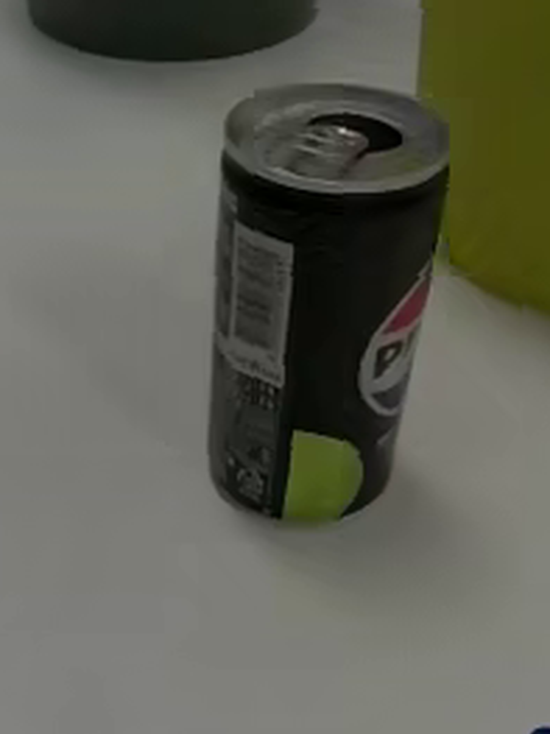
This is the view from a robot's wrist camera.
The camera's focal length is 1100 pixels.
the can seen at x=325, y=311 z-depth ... 10.1 inches
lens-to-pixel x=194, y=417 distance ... 13.1 inches
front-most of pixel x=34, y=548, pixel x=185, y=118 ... Pixel x=34, y=548
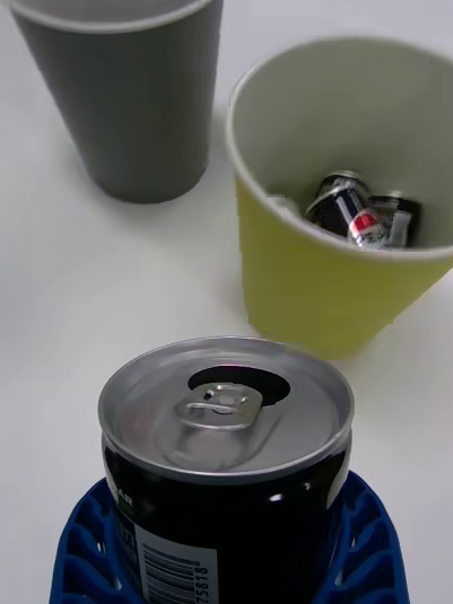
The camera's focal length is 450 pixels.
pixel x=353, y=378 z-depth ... 17.8 inches
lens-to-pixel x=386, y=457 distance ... 16.3 inches
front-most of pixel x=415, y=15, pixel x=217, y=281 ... Pixel x=217, y=281
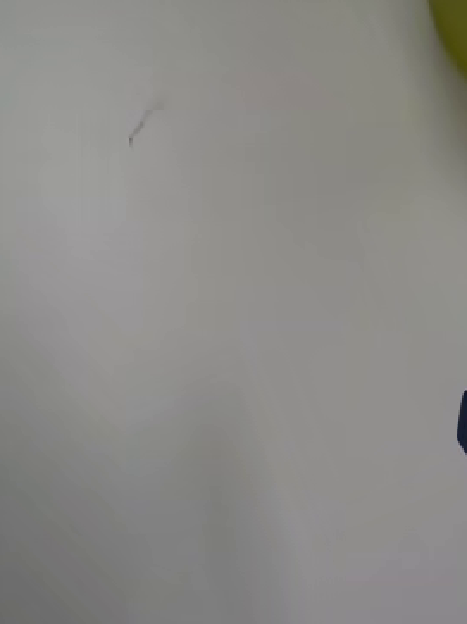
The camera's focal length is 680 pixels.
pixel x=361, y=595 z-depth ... 13.9 inches
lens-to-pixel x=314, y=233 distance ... 13.9 inches
